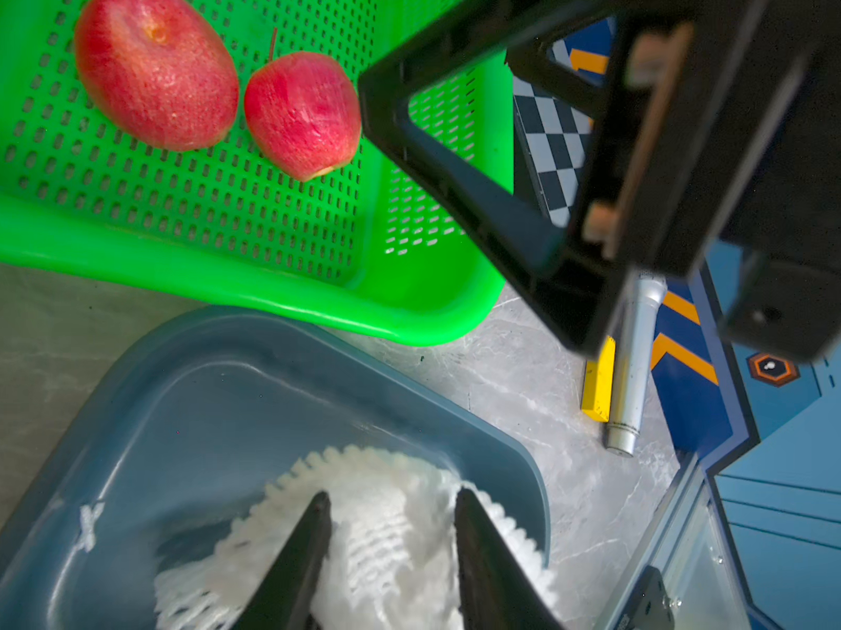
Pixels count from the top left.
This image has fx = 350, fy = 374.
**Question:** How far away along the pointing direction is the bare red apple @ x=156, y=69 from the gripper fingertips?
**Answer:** ~10.8 cm

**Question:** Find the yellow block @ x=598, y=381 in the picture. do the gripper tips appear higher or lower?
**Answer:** lower

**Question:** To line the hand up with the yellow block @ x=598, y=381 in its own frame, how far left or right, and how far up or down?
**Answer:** right: 21.7 cm, then down: 14.7 cm

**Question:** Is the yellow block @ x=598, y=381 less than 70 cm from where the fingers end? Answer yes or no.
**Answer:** yes

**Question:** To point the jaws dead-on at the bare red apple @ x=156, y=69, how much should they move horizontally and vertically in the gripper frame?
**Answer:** left: 9.7 cm, then up: 10.5 cm

